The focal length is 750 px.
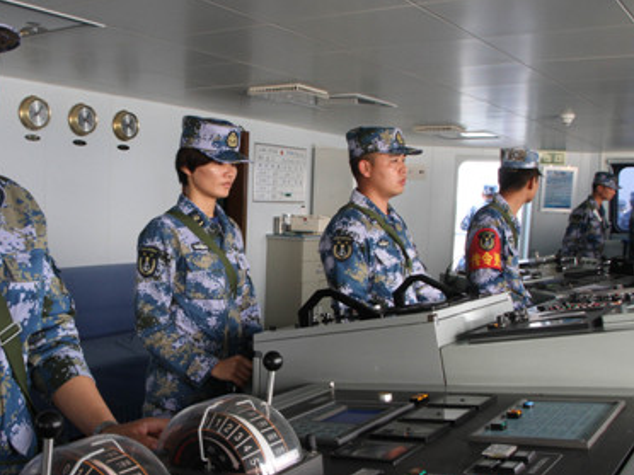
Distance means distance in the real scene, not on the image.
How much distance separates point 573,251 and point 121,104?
16.2 ft

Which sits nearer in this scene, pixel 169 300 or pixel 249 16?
pixel 169 300

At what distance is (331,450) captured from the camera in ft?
4.00

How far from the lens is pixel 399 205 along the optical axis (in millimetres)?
11502

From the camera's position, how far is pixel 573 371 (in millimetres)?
1702

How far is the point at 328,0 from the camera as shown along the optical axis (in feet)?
11.4

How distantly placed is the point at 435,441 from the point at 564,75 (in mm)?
4722

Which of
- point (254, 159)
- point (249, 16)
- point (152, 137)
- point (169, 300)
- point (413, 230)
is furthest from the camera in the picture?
point (413, 230)

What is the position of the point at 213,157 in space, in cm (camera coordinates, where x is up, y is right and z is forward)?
(27, -35, 249)

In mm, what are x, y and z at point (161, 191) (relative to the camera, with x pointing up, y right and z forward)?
(425, -1435, 6799)

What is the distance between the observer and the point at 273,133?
8.53 m

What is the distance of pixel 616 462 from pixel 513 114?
6768 mm

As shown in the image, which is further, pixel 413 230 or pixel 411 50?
pixel 413 230

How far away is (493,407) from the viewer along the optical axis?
1.52 m

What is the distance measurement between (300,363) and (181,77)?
13.4 feet

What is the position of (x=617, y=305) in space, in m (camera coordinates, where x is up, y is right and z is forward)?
(-0.19, 0.84, 2.19)

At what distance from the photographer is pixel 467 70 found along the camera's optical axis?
17.3ft

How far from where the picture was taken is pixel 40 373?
1368 millimetres

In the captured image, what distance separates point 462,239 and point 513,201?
326 inches

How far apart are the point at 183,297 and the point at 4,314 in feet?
3.84

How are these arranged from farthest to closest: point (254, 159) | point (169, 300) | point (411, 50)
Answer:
point (254, 159)
point (411, 50)
point (169, 300)

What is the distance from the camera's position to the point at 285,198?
8.80 meters

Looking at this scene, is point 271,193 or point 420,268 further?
point 271,193
